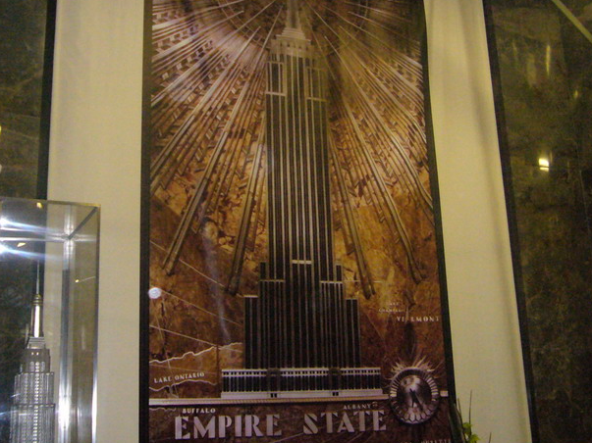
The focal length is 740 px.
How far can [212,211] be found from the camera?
5003 millimetres

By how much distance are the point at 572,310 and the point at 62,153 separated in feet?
13.4

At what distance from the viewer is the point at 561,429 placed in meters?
5.77

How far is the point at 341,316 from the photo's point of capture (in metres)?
5.21

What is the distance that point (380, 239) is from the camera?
5.47m

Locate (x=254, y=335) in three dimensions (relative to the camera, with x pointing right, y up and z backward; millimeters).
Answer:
(-272, -744, -4916)

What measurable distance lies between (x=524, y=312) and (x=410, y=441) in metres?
1.42

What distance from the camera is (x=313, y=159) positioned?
5406mm

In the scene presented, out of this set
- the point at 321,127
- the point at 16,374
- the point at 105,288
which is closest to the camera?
the point at 16,374

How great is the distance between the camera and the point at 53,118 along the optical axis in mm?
4665

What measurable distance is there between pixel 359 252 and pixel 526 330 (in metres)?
1.52

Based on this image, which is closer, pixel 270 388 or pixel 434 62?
pixel 270 388

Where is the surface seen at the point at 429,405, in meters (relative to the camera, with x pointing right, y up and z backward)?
(0.93, -1.28, -5.34)

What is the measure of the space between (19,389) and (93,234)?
3.02 feet

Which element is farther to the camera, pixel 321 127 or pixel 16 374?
pixel 321 127

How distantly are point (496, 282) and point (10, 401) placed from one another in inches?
154

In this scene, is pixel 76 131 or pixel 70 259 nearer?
pixel 70 259

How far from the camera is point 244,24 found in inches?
213

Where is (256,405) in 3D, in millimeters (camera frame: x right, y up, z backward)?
(-254, -1171, -4835)

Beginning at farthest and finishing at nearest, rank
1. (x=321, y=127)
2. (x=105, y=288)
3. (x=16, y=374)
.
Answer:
(x=321, y=127) > (x=105, y=288) > (x=16, y=374)

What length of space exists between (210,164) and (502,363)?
265cm

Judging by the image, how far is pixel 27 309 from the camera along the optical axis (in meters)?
3.05

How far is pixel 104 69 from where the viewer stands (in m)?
4.85
